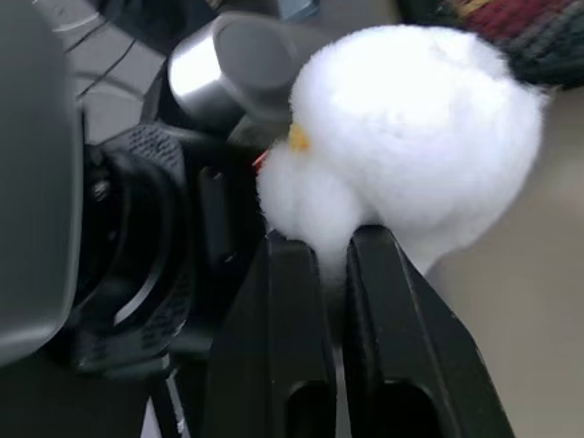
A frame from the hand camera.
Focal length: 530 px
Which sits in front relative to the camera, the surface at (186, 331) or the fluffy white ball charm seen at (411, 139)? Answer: Should be the fluffy white ball charm seen at (411, 139).
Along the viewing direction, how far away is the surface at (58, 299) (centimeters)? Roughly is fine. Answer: 9 cm.
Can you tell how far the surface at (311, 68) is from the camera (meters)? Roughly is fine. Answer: About 0.09 m from the camera.
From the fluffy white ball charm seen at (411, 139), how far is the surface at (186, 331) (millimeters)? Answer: Around 58 mm, point to point.
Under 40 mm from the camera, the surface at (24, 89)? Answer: no
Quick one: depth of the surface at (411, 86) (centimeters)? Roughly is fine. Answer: Looks like 8 cm.
